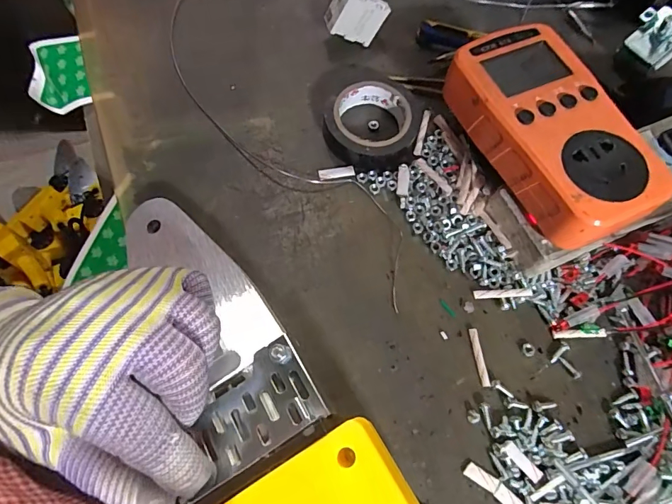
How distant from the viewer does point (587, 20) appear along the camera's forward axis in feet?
1.101

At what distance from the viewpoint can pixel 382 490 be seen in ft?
0.540

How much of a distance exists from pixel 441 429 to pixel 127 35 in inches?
13.58

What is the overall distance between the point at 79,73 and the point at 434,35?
25.8cm

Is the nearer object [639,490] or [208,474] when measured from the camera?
[208,474]

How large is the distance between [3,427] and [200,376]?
8.1cm

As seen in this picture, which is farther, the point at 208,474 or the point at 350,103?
the point at 350,103

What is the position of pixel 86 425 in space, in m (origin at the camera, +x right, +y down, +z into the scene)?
(-0.088, 0.061, 0.150)

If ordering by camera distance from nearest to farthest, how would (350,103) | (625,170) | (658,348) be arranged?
1. (625,170)
2. (658,348)
3. (350,103)

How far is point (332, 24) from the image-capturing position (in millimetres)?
296

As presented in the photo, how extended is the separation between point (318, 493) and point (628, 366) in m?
0.190

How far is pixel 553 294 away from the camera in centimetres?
25.4

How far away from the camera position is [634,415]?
0.765 ft

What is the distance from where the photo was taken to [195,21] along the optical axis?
317 mm

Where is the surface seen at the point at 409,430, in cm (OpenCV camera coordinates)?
(3.9, 9.5, 22.8)

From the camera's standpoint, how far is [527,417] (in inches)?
9.06

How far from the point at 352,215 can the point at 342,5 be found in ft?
0.467

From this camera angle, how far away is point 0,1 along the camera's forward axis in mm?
846

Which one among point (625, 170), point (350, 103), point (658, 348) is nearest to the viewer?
point (625, 170)

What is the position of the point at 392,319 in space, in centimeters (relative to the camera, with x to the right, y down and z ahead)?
(3.3, 3.9, 24.8)

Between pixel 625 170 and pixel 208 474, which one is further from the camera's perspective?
pixel 625 170

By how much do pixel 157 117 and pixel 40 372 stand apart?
19.0cm

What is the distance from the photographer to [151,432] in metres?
0.157
